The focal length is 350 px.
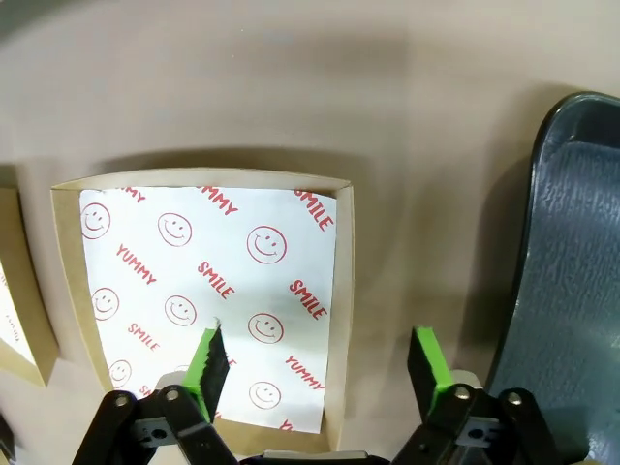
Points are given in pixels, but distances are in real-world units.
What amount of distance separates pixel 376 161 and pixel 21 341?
0.29 m

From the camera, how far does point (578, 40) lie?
0.11 m

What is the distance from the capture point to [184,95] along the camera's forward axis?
0.14 m

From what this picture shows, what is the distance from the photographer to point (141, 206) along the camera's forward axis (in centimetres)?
15.2

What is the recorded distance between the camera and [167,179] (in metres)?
0.14

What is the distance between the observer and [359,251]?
0.15 m

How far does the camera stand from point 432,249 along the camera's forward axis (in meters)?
0.15

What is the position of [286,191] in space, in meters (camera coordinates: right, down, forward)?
(-0.010, -0.020, 0.143)

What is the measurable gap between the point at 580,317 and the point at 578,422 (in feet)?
0.31

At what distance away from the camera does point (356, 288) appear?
156mm

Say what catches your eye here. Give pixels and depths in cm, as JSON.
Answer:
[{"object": "empty paper-lined box", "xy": [213, 281], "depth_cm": 16.4}]

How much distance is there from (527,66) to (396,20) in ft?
0.19

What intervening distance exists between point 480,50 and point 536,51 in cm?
2.8

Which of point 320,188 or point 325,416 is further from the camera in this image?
point 325,416

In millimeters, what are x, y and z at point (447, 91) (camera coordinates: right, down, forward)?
(54, -59, 125)

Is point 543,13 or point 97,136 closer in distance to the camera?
point 543,13

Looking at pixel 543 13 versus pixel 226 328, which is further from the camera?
pixel 226 328

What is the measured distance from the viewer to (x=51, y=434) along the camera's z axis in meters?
0.26
